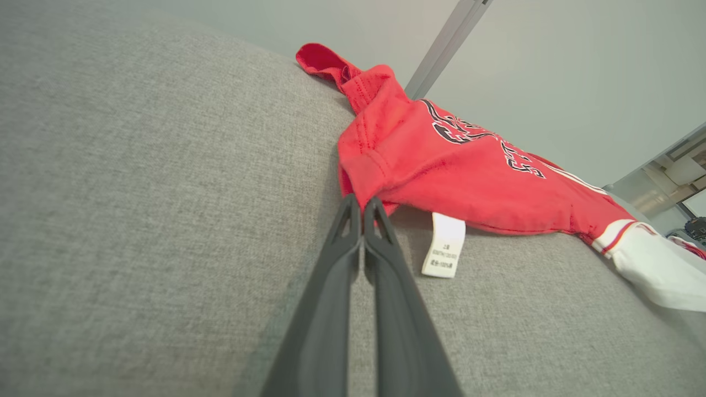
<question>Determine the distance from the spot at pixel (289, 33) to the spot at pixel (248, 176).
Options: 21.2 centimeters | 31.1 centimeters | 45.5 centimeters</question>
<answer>45.5 centimeters</answer>
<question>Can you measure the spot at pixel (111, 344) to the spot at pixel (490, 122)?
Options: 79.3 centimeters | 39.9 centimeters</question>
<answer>79.3 centimeters</answer>
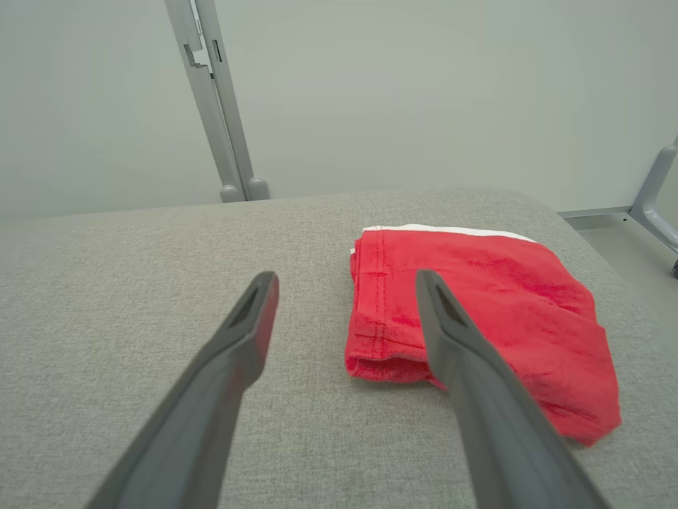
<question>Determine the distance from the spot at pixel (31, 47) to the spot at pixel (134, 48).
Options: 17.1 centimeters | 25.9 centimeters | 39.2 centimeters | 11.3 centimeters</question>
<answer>17.1 centimeters</answer>
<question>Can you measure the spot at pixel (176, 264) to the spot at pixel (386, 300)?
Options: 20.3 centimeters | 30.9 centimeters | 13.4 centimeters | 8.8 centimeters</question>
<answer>20.3 centimeters</answer>
